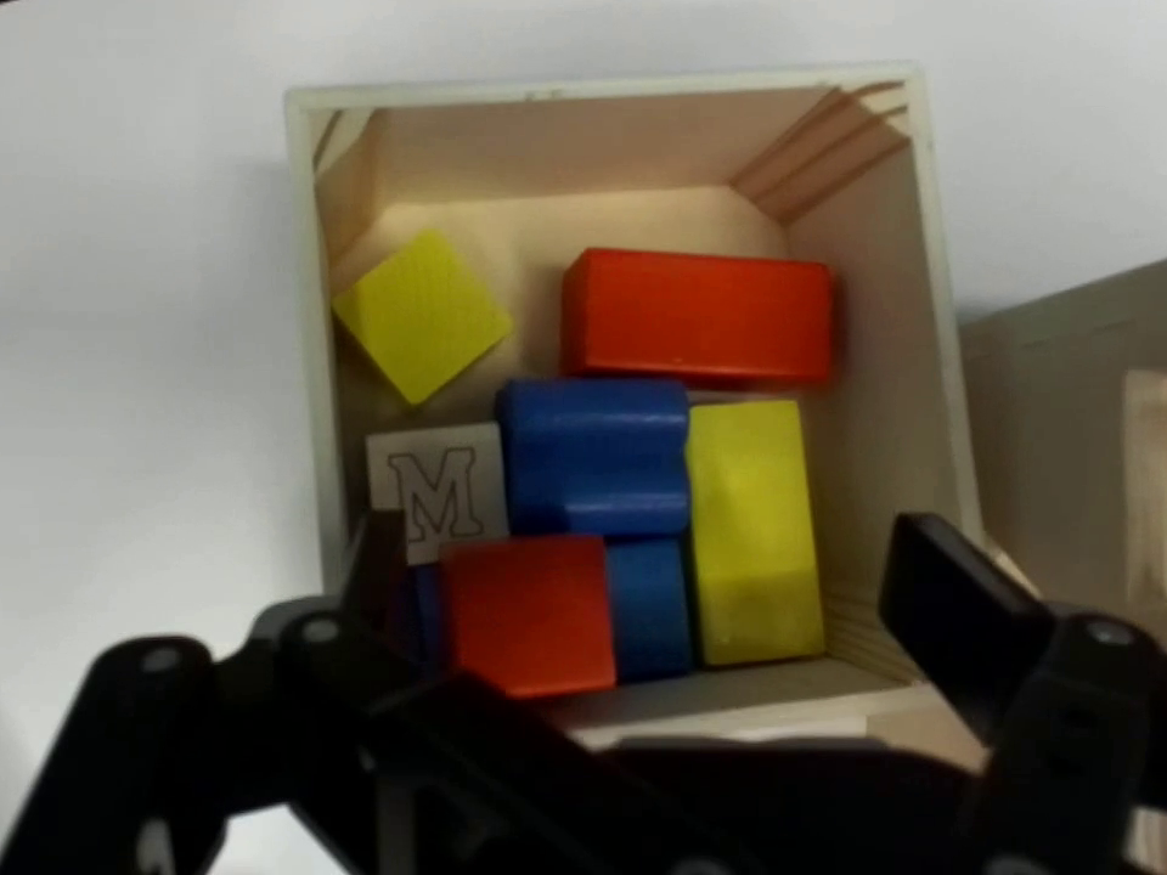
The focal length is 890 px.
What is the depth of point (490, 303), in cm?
21.0
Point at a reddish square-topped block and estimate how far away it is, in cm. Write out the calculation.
Position in the image: (523, 585)
Endpoints: (446, 624), (608, 609)
Size in the image = sqrt((608 - 446)**2 + (624 - 609)**2) = 163 px
Actual size ~ 3.4 cm
Depth = focal length * actual size / size in the image = 890 * 3.4 / 163 = 18.6 cm
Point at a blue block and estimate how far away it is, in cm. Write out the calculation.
Position in the image: (593, 433)
Endpoints: (505, 458), (683, 456)
Size in the image = sqrt((683 - 505)**2 + (458 - 456)**2) = 178 px
Actual size ~ 4.1 cm
Depth = focal length * actual size / size in the image = 890 * 4.1 / 178 = 20.5 cm
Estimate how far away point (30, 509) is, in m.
0.219
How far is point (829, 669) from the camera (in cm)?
19.6
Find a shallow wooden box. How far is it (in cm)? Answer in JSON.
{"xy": [766, 165], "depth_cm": 22.4}
